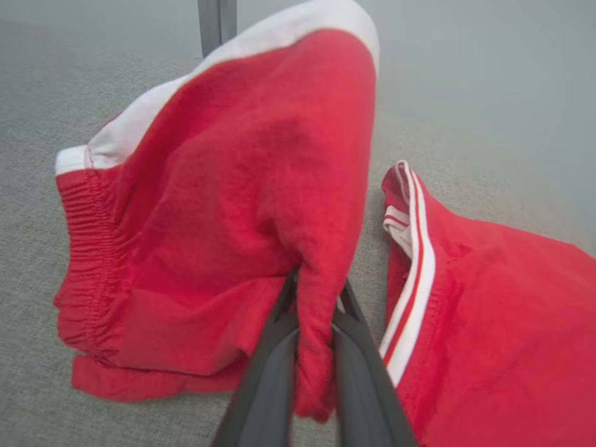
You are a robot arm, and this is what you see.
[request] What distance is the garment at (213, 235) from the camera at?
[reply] I'd estimate 111 millimetres.
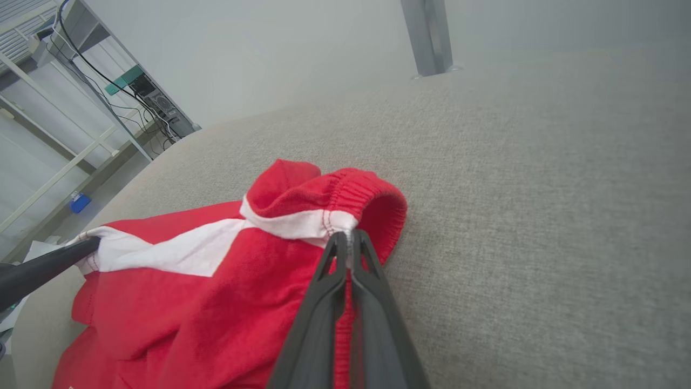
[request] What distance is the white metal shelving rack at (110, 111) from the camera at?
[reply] I'd estimate 1584 millimetres.
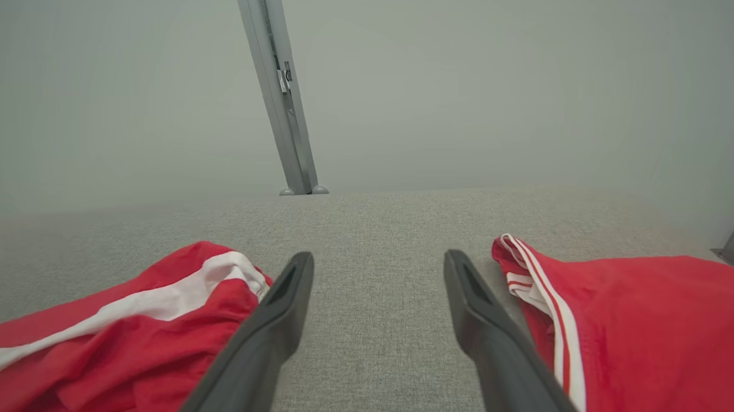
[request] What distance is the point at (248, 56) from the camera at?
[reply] I'd estimate 646 millimetres.
